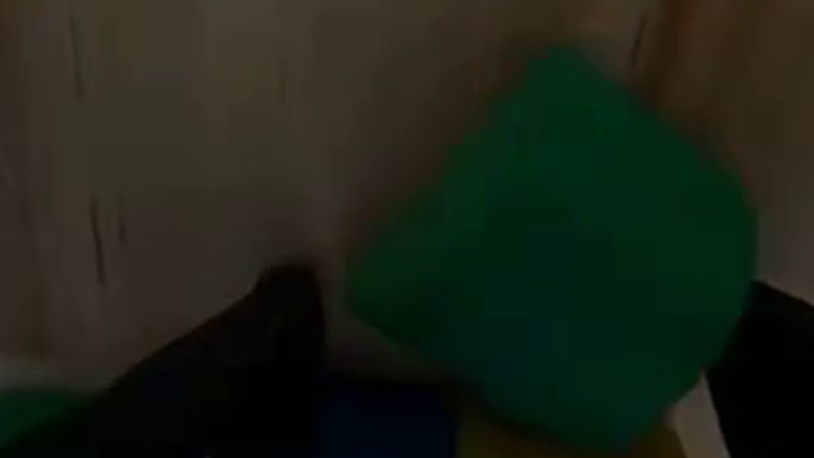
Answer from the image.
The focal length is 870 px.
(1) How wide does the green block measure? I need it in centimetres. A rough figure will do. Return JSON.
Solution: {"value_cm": 3}
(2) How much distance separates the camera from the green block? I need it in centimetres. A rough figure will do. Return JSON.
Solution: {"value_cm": 8}
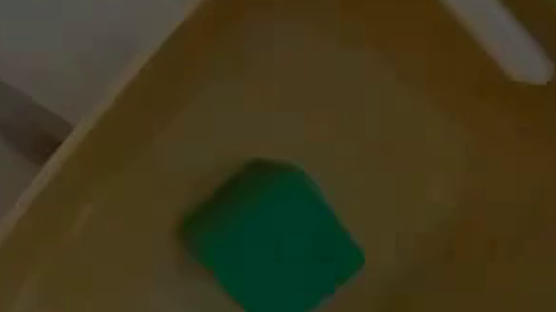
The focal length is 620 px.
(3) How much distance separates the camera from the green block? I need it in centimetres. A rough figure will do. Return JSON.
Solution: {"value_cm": 14}
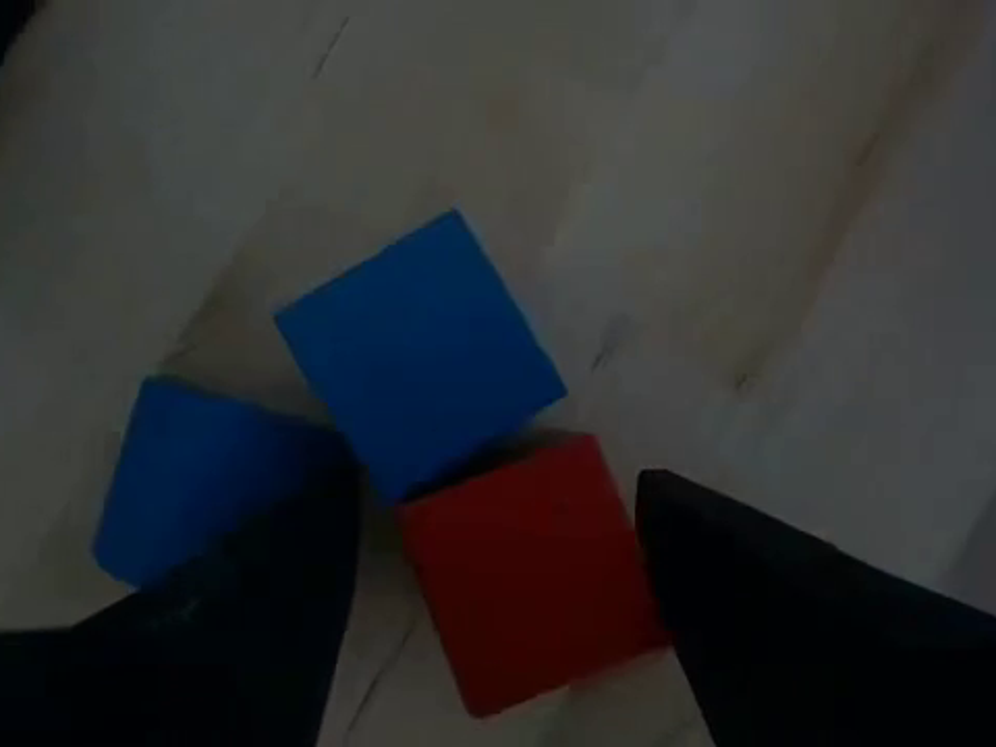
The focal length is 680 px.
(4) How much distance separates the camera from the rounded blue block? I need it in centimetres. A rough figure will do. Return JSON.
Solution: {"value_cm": 11}
